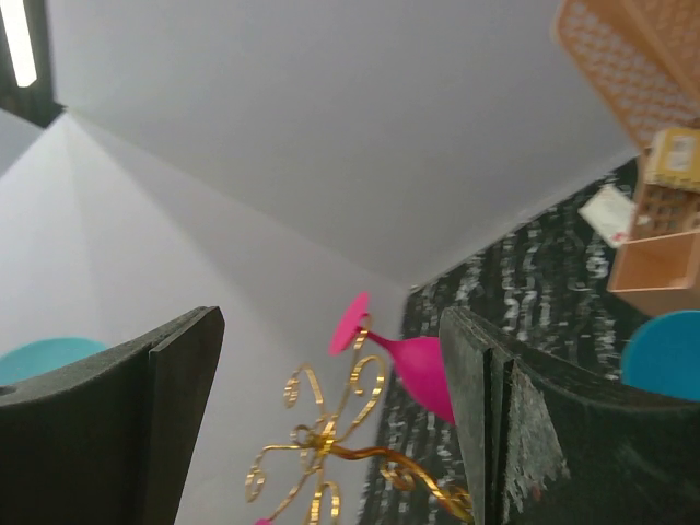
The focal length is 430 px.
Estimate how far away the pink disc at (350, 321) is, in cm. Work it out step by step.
Real size ≈ 7.1 cm
Endpoints: (335, 354), (364, 292)
Size in the image = sqrt((364 - 335)^2 + (354 - 292)^2) = 68 px
Distance from the camera = focal length * real size / size in the image = 430 * 7.1 / 68 = 44.9 cm
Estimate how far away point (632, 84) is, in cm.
51.7
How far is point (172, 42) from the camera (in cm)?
78.1
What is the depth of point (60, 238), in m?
0.87
